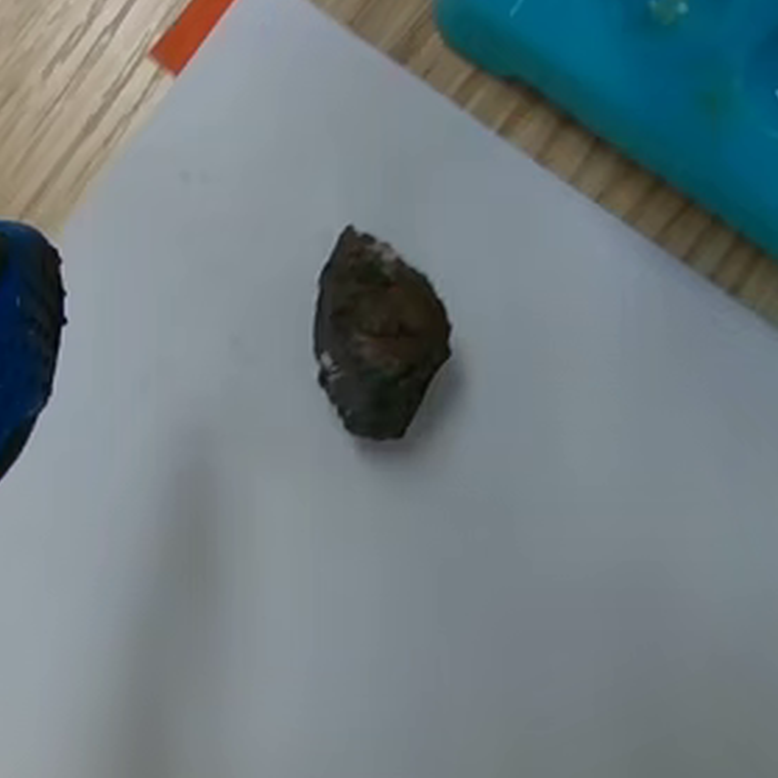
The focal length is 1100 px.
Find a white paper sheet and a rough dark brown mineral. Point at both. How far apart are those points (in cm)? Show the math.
White paper sheet: pixel (623, 645), depth ≈ 15.6 cm
Rough dark brown mineral: pixel (383, 316), depth ≈ 14.1 cm
Difference in the image plane ≈ 5.9 cm
Depth difference = 15.6 - 14.1 = 1.5 cm
Distance = sqrt(difference in the image plane^2 + depth difference^2) = sqrt(5.9^2 + 1.5^2) = 6.1 cm
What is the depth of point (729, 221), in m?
0.158
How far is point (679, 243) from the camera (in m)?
0.163
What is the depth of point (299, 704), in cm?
15.4
